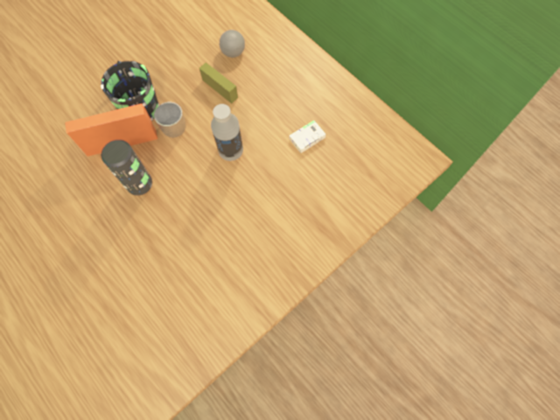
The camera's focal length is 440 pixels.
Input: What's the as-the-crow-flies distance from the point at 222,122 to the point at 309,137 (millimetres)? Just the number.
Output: 194
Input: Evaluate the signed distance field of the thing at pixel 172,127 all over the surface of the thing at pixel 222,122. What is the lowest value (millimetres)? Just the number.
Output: 78
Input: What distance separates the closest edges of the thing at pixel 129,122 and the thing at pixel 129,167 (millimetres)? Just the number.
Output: 64
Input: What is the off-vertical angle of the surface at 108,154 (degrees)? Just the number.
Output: 89
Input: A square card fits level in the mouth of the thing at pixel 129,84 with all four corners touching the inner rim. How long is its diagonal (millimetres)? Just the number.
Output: 86
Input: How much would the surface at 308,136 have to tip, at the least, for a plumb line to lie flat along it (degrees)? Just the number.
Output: 90
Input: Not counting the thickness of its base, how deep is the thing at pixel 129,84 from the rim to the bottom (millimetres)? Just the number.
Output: 94
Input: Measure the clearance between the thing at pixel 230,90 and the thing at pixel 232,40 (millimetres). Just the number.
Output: 50
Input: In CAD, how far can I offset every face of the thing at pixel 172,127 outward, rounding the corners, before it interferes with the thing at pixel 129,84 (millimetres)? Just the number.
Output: 17
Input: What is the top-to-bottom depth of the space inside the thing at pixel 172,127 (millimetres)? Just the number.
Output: 47
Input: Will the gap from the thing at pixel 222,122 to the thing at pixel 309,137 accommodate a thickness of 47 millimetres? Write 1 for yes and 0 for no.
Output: 1
